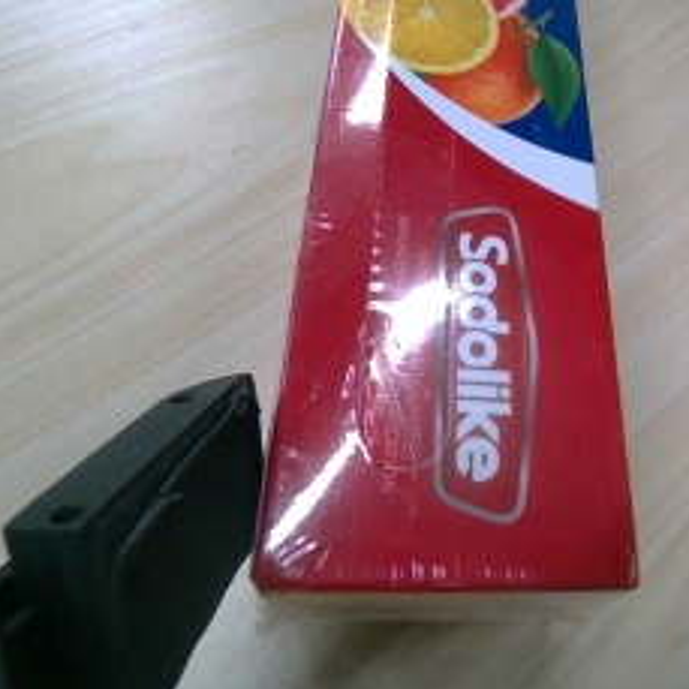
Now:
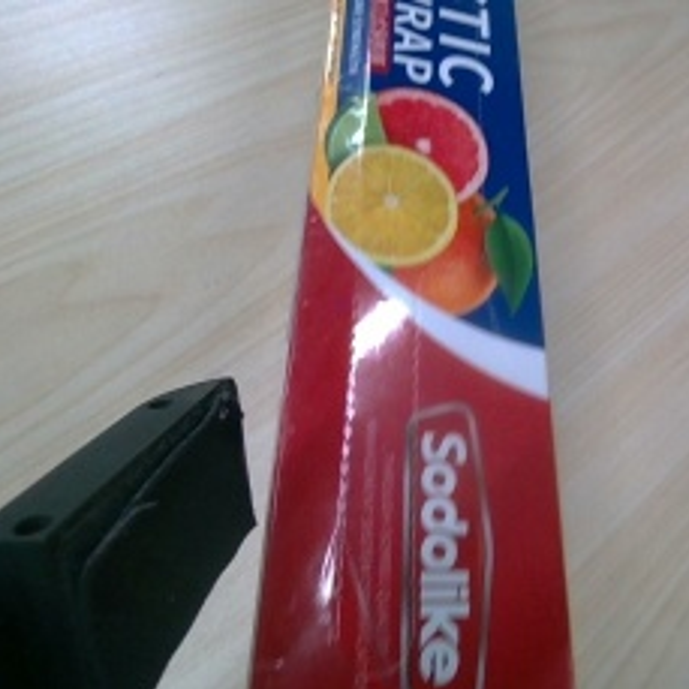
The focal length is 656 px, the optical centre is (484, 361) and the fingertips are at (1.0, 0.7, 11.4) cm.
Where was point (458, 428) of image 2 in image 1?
[499, 231]
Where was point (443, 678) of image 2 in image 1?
[482, 477]
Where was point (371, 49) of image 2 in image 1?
out of view
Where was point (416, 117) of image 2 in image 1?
out of view
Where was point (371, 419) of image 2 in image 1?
[403, 214]
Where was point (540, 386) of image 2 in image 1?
[590, 198]
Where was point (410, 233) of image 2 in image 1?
[447, 44]
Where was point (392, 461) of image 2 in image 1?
[426, 256]
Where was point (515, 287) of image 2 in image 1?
[561, 103]
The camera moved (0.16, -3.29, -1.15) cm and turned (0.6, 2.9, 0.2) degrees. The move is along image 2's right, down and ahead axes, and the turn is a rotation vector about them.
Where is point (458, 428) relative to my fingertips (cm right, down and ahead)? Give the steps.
Match in image 1: (499, 231)
Lens distortion: small
Without the rotation = (499, 231) rotated by (-0.6, -2.9, -0.2) degrees = (465, 238)
Shift in y = 238 − 428 = -190 px
Pixels from centre = 238 − 361 = -123 px
Depth = (focal length × move down − pixels from centre × move ahead) ÷ shift = (656 × (-3.29) − (-123) × (-1.15)) ÷ (-190) = (-2158.24 − 141.45) ÷ (-190) = -2299.69 ÷ (-190) = 12.1 cm
Right of the camera = (x − centre x) × depth ÷ focal length = (458 − 484) × 12.1 ÷ 656 = -0.5 cm
Down from the camera = (y − centre y) × depth ÷ focal length = (428 − 361) × 12.1 ÷ 656 = 1.2 cm
From the fingertips = (right, down, depth) − fingertips = (-0.5, 1.2, 12.1) − (1.0, 0.7, 11.4) = (-1.5, 0.5, 0.7) cm
Would the fingertips close on that exact spot? maybe
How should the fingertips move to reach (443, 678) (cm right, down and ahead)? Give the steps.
Match in image 1: (482, 477)
Lens distortion: small
Without the rotation = (482, 477) rotated by (-0.6, -2.9, -0.2) degrees = (449, 484)
Shift in y = 484 − 678 = -194 px
Pixels from centre = 484 − 361 = 123 px
Depth = (focal length × move down − pixels from centre × move ahead) ÷ shift = (656 × (-3.29) − 123 × (-1.15)) ÷ (-194) = (-2158.24 − (-141.45)) ÷ (-194) = -2016.79 ÷ (-194) = 10.4 cm
Right of the camera = (x − centre x) × depth ÷ focal length = (443 − 484) × 10.4 ÷ 656 = -0.7 cm
Down from the camera = (y − centre y) × depth ÷ focal length = (678 − 361) × 10.4 ÷ 656 = 5.0 cm
From the fingertips = (right, down, depth) − fingertips = (-0.7, 5.0, 10.4) − (1.0, 0.7, 11.4) = (-1.7, 4.3, -1.0) cm
Would the fingertips close on that exact spot? no
